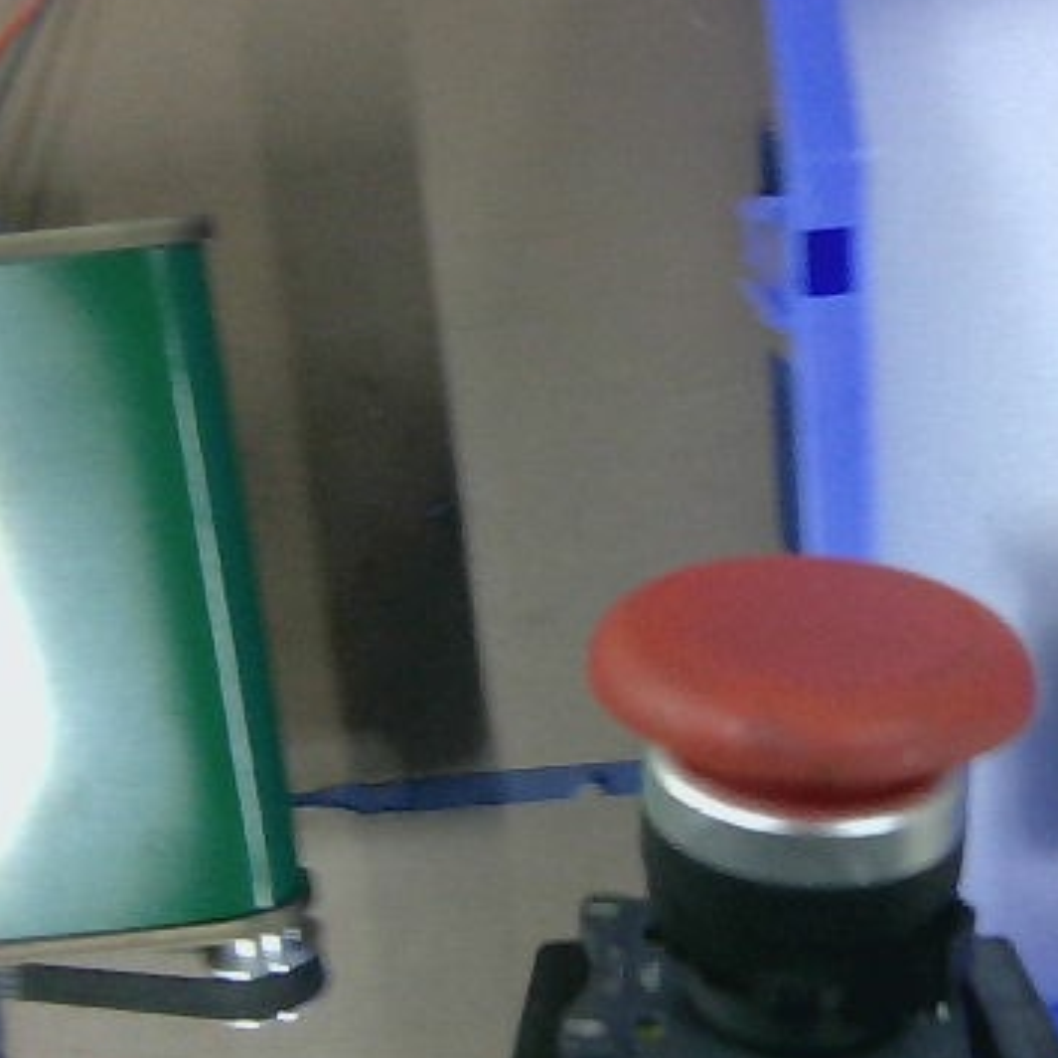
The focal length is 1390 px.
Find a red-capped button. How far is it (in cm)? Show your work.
Position in the image: (821, 686)
Edges: (594, 685), (1032, 685)
Span in the image = 1032 − 594 = 438 px
Physical span ≈ 4.3 cm
Depth = focal length × physical span / span in the image = 1390 × 4.3 / 438 = 13.6 cm
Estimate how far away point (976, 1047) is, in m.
0.134
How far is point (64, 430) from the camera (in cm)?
29.0
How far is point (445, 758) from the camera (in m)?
0.381
